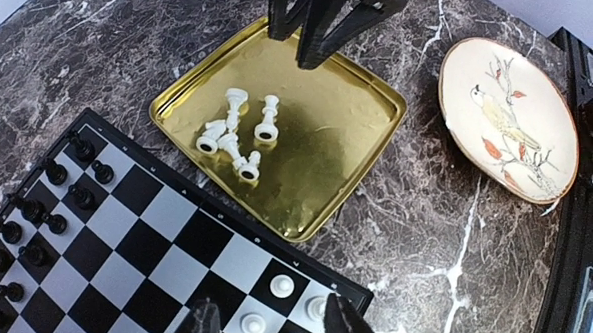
> What lateral offset do the fingertips have to make up to be aligned with the chessboard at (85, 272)? Report lengths in inches.
Left: 5.3 in
> How far forward until the jaws are level with the gold tray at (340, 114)? Report lengths in inches.
8.7 in
> Could you tell me how far to the left or right the gold tray is from the fingers? Report lengths in inches.
Right: 2.5 in
> Along the approach axis only, how far from the fingertips to the chessboard? Report lengths in inches.
3.5 in
> please estimate depth for the white pawn at (267, 132)
Report lengths in inches.
11.0 in
> Tell me if the tool tip is pointed at the white pawn at (267, 132) with no more than 2 in of miss.
Yes
